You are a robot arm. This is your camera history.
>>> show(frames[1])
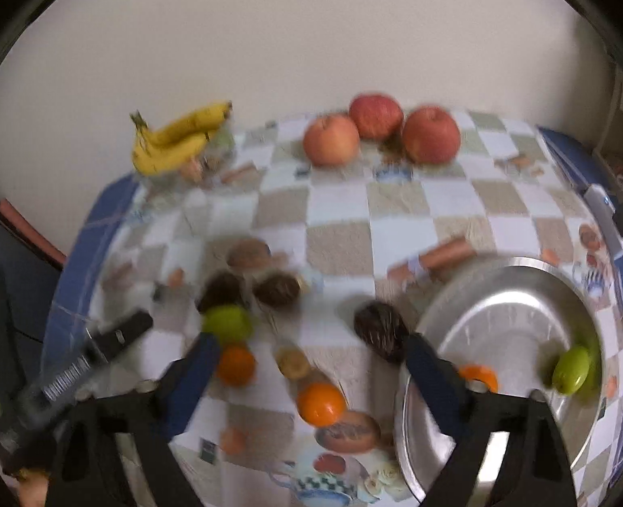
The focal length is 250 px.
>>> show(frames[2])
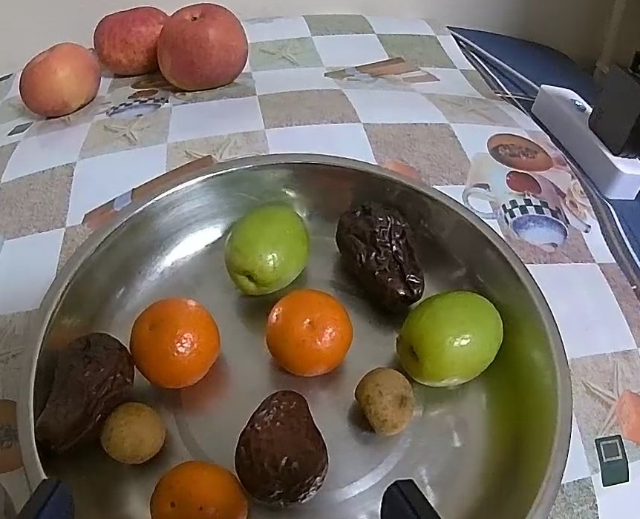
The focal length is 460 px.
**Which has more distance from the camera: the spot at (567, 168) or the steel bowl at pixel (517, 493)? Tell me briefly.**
The spot at (567, 168), by depth.

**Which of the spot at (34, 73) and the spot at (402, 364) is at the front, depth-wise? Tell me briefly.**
The spot at (402, 364), it seems.

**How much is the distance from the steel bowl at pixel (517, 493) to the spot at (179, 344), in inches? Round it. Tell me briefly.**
6 in or so.

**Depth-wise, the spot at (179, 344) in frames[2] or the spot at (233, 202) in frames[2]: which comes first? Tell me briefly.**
That would be the spot at (179, 344) in frames[2].

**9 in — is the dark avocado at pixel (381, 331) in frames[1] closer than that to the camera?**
Yes

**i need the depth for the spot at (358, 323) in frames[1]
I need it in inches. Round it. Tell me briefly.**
About 7 in.

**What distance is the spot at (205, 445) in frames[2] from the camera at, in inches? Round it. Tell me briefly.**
The spot at (205, 445) in frames[2] sits about 7 in away.

